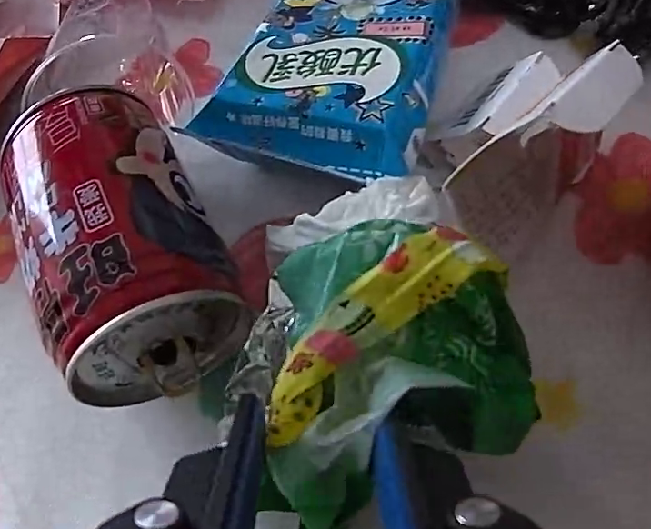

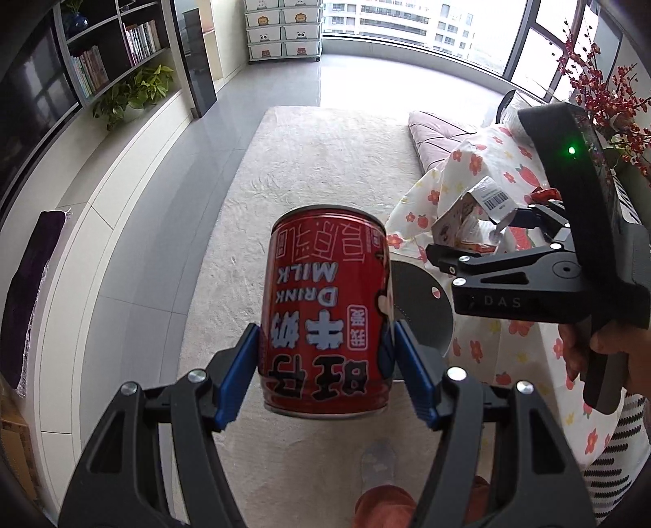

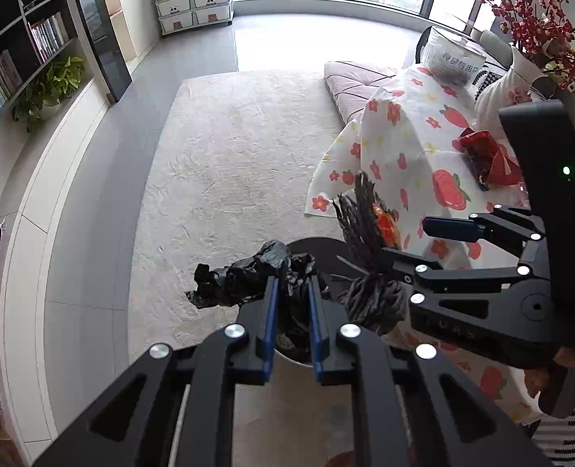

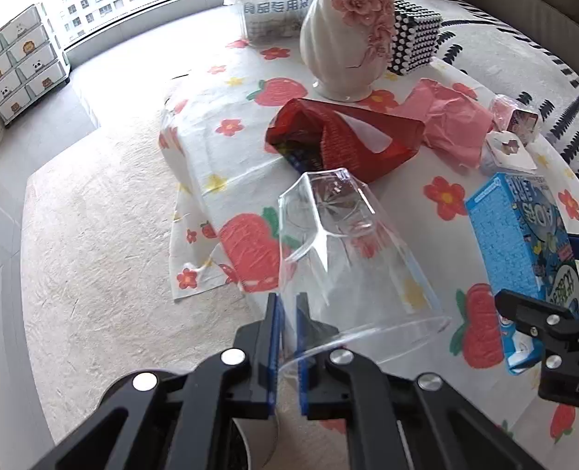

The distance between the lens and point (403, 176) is 11.1 in.
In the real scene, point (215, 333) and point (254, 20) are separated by 25.3 in, point to point.
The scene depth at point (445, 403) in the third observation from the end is 2.5 in.
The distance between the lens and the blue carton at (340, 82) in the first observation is 7.1 in.
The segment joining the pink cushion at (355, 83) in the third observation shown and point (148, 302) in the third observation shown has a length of 46.2 in.
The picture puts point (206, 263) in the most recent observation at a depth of 26.4 in.
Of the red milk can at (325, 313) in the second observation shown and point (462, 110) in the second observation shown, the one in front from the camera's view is the red milk can at (325, 313) in the second observation shown.
